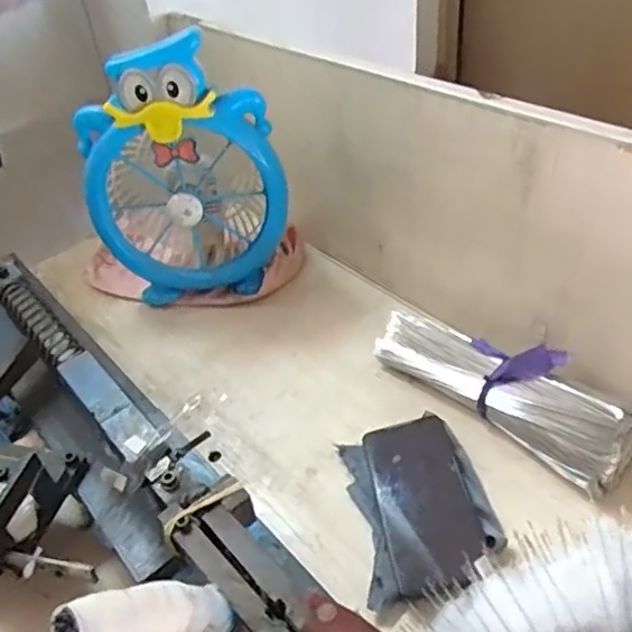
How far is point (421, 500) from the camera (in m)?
0.52
